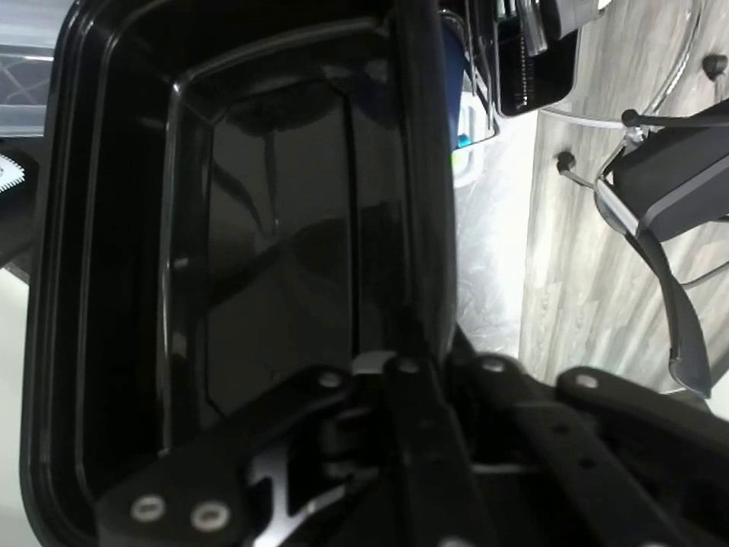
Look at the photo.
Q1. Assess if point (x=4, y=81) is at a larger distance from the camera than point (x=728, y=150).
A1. no

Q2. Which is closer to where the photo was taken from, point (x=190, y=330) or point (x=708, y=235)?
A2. point (x=190, y=330)

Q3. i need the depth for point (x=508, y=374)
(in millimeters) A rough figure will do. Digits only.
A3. 128

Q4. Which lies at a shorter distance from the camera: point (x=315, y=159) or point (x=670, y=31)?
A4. point (x=315, y=159)

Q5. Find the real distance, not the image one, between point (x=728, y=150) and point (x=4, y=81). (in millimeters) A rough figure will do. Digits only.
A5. 1495

